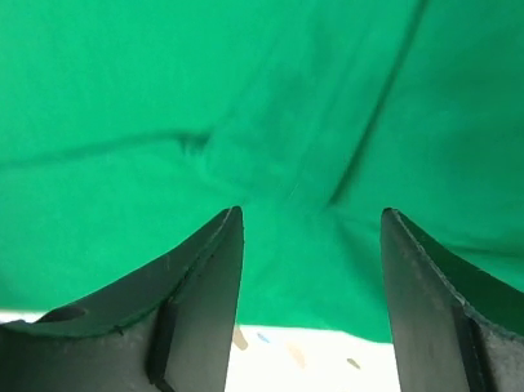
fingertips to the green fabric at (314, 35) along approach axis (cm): 8.7
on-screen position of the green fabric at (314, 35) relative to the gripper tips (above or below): above
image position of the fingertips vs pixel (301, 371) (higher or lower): higher
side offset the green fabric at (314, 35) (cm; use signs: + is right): 0.1
